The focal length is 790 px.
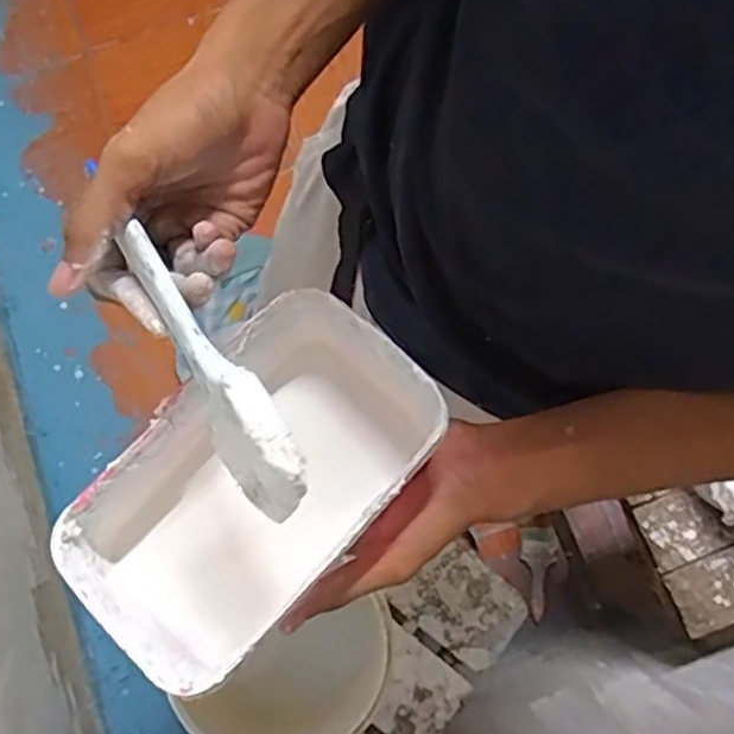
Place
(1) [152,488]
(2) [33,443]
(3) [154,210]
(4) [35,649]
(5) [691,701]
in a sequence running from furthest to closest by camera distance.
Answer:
(2) [33,443], (4) [35,649], (5) [691,701], (1) [152,488], (3) [154,210]

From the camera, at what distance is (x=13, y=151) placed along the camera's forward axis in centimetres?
159.2

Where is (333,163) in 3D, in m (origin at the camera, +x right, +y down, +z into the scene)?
(-0.026, -0.152, 0.588)

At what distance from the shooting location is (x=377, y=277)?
58.0cm

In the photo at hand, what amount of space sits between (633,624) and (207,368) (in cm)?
120.8

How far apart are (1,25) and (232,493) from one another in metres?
1.587

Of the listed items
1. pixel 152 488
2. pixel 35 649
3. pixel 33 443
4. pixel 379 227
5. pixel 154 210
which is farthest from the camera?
pixel 33 443

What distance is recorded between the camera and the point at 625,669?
1190 millimetres

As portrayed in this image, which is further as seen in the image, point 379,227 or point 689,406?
point 379,227

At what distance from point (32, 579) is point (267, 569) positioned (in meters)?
1.002

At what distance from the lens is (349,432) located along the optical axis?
44.2 cm

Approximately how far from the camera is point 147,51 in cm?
163.9

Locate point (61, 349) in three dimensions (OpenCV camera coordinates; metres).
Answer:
(-0.607, -0.034, 1.538)

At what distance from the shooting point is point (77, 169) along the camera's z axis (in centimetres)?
160.9

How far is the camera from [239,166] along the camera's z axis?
38.0 centimetres

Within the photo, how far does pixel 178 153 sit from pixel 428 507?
0.212m

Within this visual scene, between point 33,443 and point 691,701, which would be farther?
point 33,443

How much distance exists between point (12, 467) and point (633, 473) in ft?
3.861

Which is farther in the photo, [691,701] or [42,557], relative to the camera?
[42,557]

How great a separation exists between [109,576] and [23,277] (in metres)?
1.283

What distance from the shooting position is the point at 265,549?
0.428 m

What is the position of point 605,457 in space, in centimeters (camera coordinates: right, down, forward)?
(12.8, 4.9, 43.6)

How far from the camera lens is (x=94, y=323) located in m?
1.571
